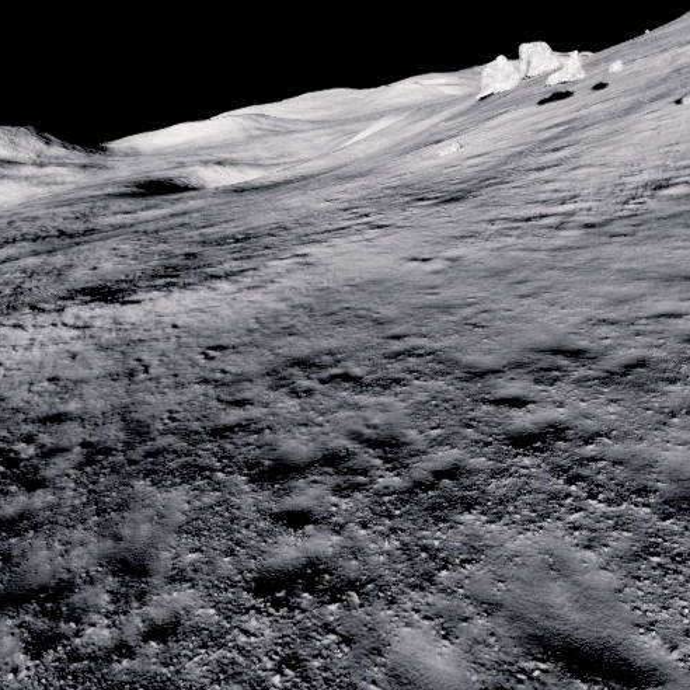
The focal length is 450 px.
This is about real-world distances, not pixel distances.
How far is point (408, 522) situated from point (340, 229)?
2140cm

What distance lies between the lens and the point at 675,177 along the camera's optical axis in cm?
1656

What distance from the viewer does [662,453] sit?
606 cm

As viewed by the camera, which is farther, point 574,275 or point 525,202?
point 525,202

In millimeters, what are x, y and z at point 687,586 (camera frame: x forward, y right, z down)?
(4561, 3389, 2369)

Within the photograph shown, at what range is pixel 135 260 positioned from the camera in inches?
1268

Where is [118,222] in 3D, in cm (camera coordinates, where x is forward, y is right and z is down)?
(6762, -3439, -1885)

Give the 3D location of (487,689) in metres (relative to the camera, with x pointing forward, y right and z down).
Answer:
(4.28, 1.29, 3.08)

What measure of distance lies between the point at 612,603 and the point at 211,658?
13.8ft

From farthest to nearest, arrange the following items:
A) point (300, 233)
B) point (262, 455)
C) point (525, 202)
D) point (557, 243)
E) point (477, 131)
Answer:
point (477, 131), point (300, 233), point (525, 202), point (557, 243), point (262, 455)

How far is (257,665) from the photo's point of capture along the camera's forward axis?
196 inches

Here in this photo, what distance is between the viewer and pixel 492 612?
487 cm

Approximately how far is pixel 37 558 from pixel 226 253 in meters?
22.1

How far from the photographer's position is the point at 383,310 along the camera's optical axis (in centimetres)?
1328

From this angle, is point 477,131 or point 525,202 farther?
point 477,131

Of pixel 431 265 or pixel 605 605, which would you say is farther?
pixel 431 265

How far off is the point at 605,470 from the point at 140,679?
19.8ft

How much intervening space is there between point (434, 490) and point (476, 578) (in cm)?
145

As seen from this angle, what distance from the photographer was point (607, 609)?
15.0 ft

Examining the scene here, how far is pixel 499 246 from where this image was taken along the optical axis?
1588 cm

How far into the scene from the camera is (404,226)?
22.3m

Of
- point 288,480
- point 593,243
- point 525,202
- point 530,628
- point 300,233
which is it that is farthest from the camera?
point 300,233

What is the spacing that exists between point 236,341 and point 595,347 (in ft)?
32.1
